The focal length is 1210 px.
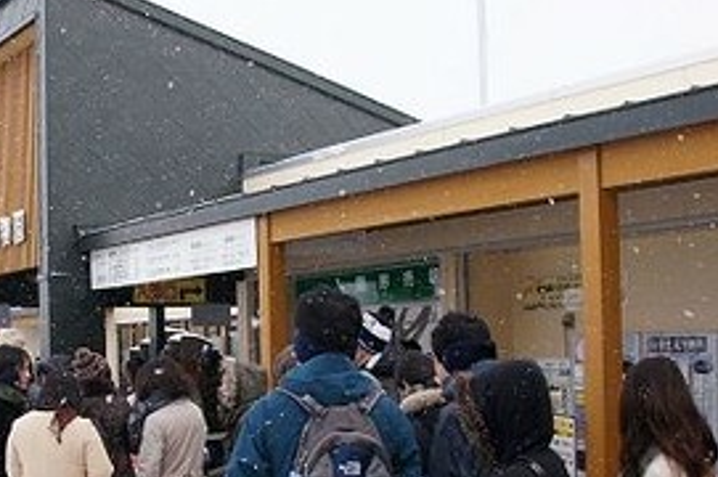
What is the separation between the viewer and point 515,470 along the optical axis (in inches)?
163

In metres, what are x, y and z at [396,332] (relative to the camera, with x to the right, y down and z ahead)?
(0.35, 0.90, 11.68)

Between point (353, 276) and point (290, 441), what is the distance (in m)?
8.98

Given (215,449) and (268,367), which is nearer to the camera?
(215,449)

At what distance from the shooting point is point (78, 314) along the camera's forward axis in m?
15.0

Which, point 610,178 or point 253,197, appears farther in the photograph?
point 253,197

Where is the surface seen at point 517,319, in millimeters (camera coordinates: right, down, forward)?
(1517, 782, 11792)

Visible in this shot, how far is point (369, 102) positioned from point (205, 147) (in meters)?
3.29

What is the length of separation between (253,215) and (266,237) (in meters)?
0.29

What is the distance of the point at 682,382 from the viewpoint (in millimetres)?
4399

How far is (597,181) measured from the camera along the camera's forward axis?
25.8 feet

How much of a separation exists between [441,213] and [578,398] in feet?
8.74

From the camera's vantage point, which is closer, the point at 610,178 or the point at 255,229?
the point at 610,178

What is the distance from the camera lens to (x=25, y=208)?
1652 cm

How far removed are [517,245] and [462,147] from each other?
9.95 ft

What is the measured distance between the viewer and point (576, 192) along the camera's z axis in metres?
8.08

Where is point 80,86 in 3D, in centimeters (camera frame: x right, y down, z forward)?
(-362, -198, 1570)

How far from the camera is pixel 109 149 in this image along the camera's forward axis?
621 inches

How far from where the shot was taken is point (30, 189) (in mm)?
16282

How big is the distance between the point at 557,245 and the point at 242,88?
23.9 ft

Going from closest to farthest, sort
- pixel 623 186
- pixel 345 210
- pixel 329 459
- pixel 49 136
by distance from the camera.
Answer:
pixel 329 459 < pixel 623 186 < pixel 345 210 < pixel 49 136

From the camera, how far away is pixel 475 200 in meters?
8.99

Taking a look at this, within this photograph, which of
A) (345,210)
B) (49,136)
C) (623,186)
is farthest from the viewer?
(49,136)
